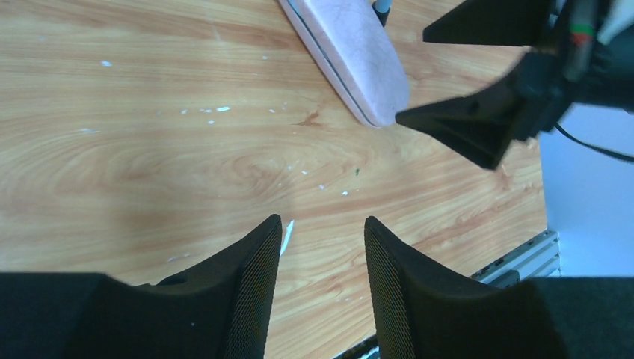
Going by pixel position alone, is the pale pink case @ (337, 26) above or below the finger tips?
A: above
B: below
A
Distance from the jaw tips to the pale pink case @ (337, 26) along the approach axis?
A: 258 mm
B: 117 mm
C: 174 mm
C
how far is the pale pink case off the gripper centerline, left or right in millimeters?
Right: 9 mm
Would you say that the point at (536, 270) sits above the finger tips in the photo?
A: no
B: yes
A
